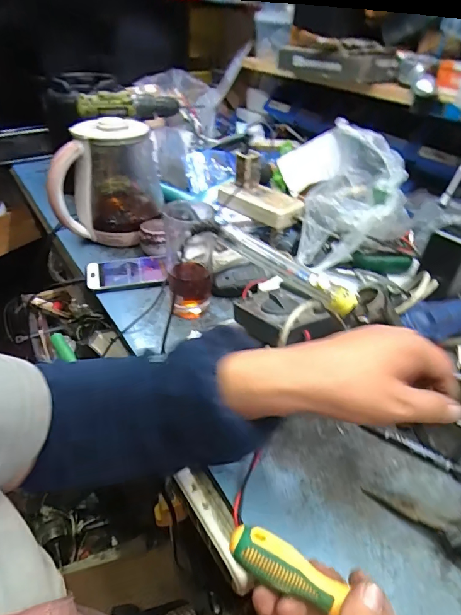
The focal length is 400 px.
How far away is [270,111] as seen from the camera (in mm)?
986

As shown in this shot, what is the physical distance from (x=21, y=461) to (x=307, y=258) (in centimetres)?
42.9

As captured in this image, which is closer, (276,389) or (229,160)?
(276,389)

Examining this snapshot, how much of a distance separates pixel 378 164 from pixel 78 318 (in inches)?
22.55

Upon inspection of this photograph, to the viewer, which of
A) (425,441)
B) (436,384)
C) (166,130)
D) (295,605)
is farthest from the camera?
(166,130)

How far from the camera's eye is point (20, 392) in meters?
0.286

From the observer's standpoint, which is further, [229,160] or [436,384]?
[229,160]

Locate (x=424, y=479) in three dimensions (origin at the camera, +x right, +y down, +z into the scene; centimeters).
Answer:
(19.2, 17.0, 39.1)

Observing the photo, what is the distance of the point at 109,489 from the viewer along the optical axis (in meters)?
1.065

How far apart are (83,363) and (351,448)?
0.283 m

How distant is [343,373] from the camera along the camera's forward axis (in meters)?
0.275

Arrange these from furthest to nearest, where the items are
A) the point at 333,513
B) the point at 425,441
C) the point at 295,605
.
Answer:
the point at 425,441
the point at 333,513
the point at 295,605

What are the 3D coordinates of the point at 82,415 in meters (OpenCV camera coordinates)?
(-0.114, 0.084, 0.306)

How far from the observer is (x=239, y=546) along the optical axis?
0.873 ft

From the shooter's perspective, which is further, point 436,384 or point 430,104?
point 430,104

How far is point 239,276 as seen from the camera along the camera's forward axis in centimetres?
60.6

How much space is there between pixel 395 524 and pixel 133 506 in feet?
2.990

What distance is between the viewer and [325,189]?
670mm

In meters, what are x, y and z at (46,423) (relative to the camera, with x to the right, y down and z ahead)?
(-0.139, 0.088, 0.298)

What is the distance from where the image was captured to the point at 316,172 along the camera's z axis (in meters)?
0.837

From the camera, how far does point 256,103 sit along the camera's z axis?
111.9 cm

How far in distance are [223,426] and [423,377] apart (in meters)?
0.154

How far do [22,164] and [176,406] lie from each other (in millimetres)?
981
